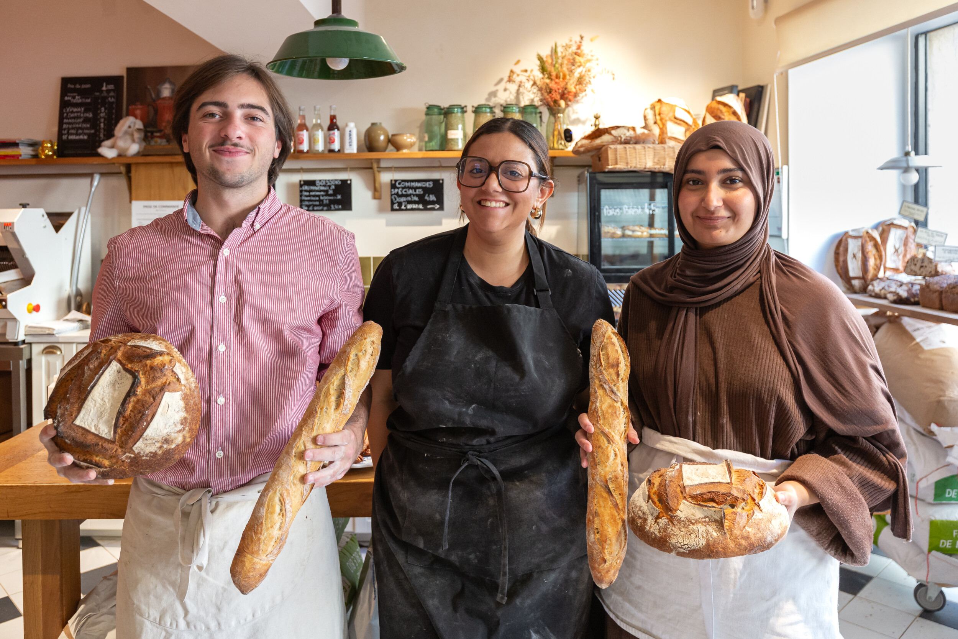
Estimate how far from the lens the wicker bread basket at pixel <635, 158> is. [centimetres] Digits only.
317.4
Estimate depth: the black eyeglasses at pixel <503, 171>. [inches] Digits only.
51.9
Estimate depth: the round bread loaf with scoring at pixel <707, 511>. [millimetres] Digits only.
1056
